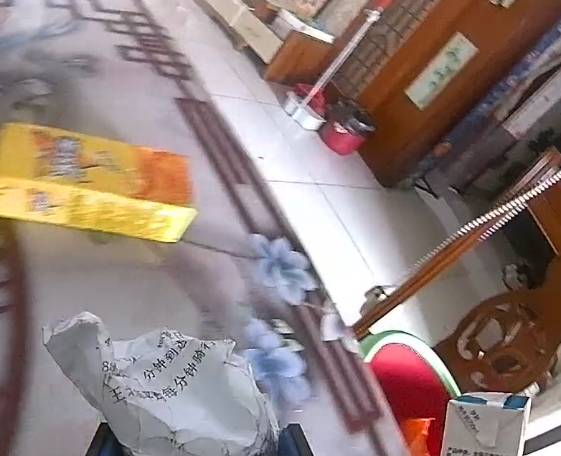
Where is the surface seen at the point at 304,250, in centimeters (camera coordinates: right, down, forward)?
(2.1, 1.9, 38.4)

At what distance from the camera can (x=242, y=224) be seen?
1.184 ft

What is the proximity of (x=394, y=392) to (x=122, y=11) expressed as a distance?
2.071ft

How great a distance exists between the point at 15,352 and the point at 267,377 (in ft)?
0.523

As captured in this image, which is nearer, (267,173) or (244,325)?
(244,325)

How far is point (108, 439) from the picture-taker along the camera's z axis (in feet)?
0.302

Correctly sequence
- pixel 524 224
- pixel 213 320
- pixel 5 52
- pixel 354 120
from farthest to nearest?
pixel 524 224 → pixel 354 120 → pixel 5 52 → pixel 213 320

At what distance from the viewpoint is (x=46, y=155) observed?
0.247m

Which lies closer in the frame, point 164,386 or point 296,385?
point 164,386

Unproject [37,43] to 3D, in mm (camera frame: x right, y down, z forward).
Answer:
(-237, -210, 387)

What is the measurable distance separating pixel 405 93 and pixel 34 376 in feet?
7.869

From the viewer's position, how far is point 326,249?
5.736 ft

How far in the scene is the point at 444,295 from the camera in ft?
6.996

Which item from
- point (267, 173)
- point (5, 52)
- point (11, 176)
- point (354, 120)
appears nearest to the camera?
point (11, 176)

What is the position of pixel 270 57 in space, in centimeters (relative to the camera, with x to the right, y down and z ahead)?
(-2.1, -101.0, 247.4)

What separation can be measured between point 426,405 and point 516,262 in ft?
9.802

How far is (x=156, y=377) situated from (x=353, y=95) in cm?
253.0

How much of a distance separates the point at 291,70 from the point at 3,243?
2506 mm

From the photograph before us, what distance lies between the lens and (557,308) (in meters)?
0.594

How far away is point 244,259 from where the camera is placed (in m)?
0.334

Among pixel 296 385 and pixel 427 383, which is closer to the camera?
pixel 296 385

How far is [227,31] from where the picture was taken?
2.756 m

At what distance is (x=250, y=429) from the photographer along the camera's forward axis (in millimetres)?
105
